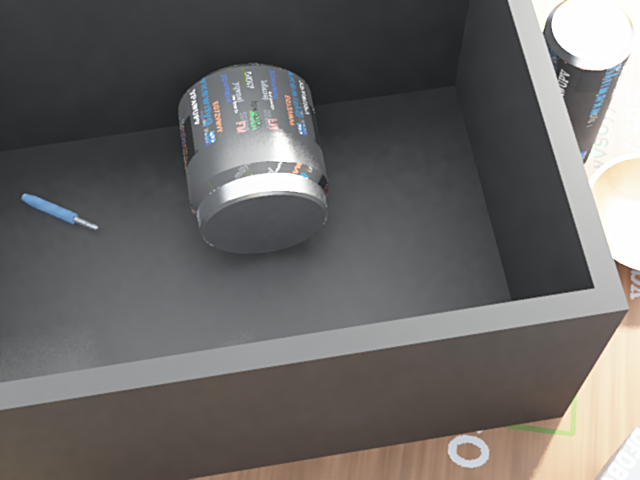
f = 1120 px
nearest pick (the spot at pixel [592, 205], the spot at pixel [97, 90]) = the spot at pixel [592, 205]
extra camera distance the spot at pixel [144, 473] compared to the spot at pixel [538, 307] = 110 mm
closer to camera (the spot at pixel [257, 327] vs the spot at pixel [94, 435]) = the spot at pixel [94, 435]
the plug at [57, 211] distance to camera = 743 mm
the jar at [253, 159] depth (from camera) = 666 mm
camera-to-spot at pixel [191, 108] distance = 702 mm
